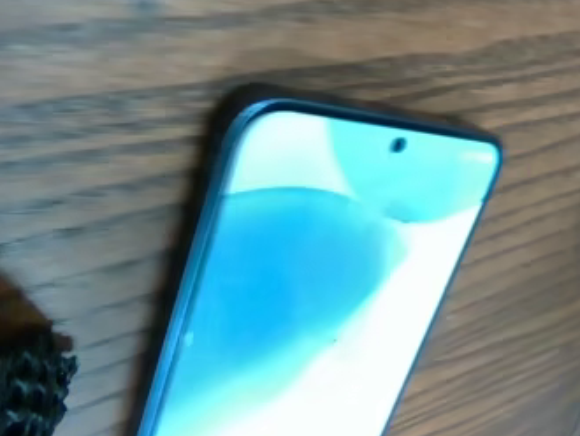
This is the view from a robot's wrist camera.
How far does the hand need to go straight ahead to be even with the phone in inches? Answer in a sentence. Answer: In the gripper's forward direction, the gap from the tips to the phone measures 1.1 inches.
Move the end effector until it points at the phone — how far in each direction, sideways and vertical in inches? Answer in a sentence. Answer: Aiming the tool tip at the phone without moving forward requires 0.1 inches right and 0.7 inches up.
